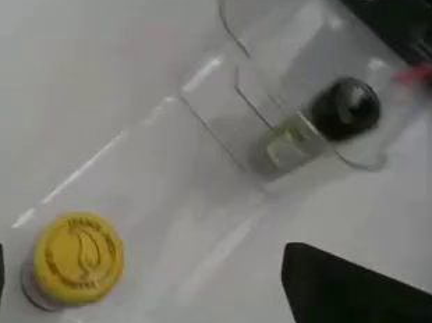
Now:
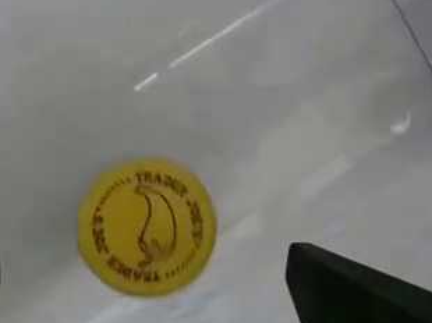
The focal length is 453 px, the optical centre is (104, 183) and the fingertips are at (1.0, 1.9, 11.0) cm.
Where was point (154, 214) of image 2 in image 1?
[83, 243]
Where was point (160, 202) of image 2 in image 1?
[86, 236]
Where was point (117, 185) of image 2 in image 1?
[56, 231]
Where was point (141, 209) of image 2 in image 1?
[75, 242]
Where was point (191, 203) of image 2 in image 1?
[104, 235]
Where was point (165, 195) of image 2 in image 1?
[88, 231]
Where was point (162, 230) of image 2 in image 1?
[90, 252]
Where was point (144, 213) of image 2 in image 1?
[77, 245]
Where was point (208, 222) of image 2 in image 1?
[117, 246]
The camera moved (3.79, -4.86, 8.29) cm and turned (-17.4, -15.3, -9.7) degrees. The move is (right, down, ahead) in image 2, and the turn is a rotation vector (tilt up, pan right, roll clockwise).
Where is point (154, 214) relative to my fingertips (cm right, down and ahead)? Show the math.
Match in image 1: (83, 243)
Lens distortion: small
With the camera's turn undone = (83, 243) rotated by (17.4, 15.3, 9.7) degrees = (208, 110)
Disparity in y = 110 - 214 = -104 px
Pixels from centre = 110 - 183 = -73 px
Depth = (focal length * move down - pixels from centre * move ahead) / disparity = (453 * (-4.86) - (-73) * 8.29) / (-104) = (-2201.58 - (-605.17)) / (-104) = -1596.41 / (-104) = 15.4 cm
Right of the camera = (x - centre x) * depth / focal length = (154 - 104) * 15.4 / 453 = 1.7 cm
Down from the camera = (y - centre y) * depth / focal length = (214 - 183) * 15.4 / 453 = 1.1 cm
Offset = (right, down, depth) - fingertips = (1.7, 1.1, 15.4) - (1.0, 1.9, 11.0) = (0.7, -0.8, 4.4) cm
Is that point where the fingertips would close? no
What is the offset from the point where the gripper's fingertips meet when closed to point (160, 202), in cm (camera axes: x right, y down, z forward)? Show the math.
Match in image 1: (86, 236)
Lens distortion: small
With the camera's turn undone = (86, 236) rotated by (17.4, 15.3, 9.7) degrees = (213, 103)
Disparity in y = 103 - 202 = -99 px
Pixels from centre = 103 - 183 = -80 px
Depth = (focal length * move down - pixels from centre * move ahead) / disparity = (453 * (-4.86) - (-80) * 8.29) / (-99) = (-2201.58 - (-663.2)) / (-99) = -1538.38 / (-99) = 15.5 cm
Right of the camera = (x - centre x) * depth / focal length = (160 - 104) * 15.5 / 453 = 1.9 cm
Down from the camera = (y - centre y) * depth / focal length = (202 - 183) * 15.5 / 453 = 0.7 cm
Offset = (right, down, depth) - fingertips = (1.9, 0.7, 15.5) - (1.0, 1.9, 11.0) = (0.9, -1.2, 4.5) cm
Is that point where the fingertips would close? no
